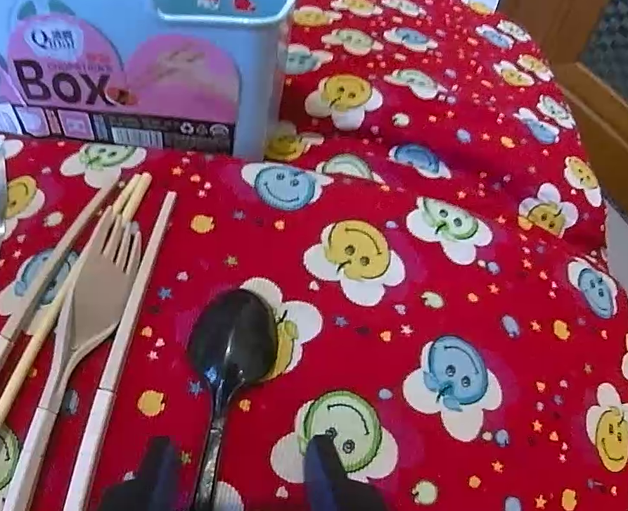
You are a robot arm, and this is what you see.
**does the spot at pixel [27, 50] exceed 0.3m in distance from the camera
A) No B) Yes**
A) No

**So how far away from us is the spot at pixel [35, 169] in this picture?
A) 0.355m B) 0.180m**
B) 0.180m

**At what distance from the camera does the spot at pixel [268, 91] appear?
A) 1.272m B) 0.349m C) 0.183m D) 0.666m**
C) 0.183m

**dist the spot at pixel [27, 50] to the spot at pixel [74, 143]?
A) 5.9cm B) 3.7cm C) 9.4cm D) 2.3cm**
A) 5.9cm

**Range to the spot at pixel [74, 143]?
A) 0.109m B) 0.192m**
B) 0.192m

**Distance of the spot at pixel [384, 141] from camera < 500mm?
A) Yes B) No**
A) Yes

